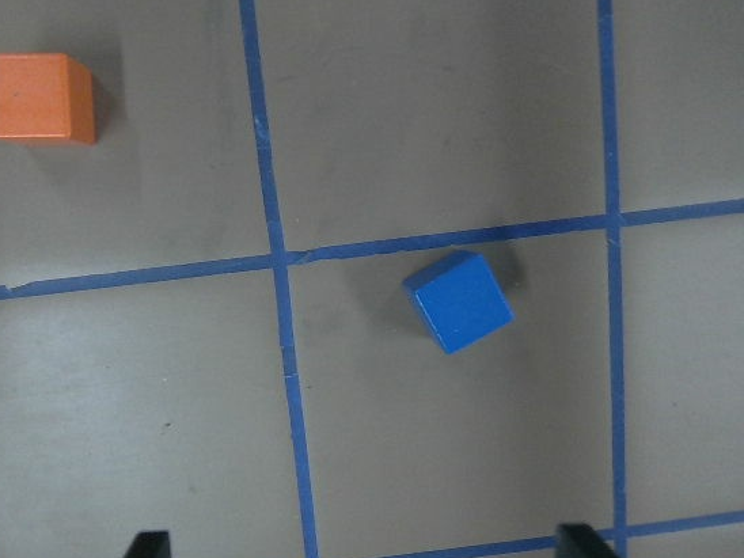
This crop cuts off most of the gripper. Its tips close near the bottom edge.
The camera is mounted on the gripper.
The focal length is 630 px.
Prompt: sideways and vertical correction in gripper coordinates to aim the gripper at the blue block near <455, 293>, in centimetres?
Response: Shift 7.8 cm to the right and 4.3 cm up.

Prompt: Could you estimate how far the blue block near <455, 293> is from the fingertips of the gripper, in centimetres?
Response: I estimate 26.2 cm.

